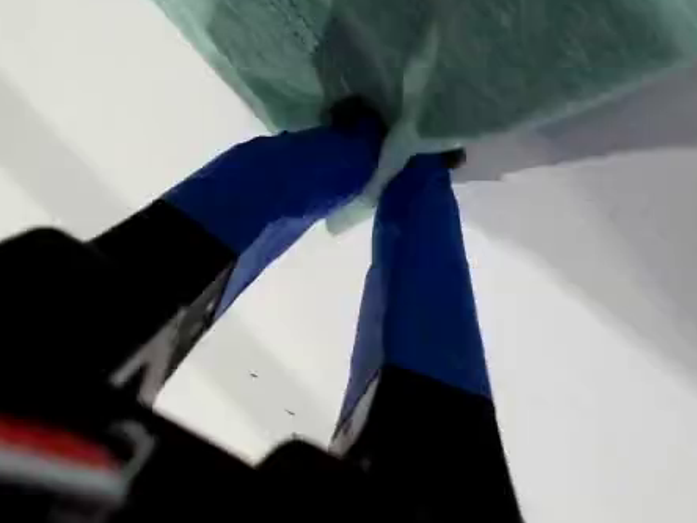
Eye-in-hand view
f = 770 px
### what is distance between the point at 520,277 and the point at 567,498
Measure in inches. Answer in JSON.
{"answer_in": 2.8}

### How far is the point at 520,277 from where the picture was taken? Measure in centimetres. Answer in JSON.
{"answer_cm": 16.3}

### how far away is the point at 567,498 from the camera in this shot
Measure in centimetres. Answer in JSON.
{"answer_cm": 20.1}

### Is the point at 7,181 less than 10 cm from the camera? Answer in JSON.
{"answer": false}

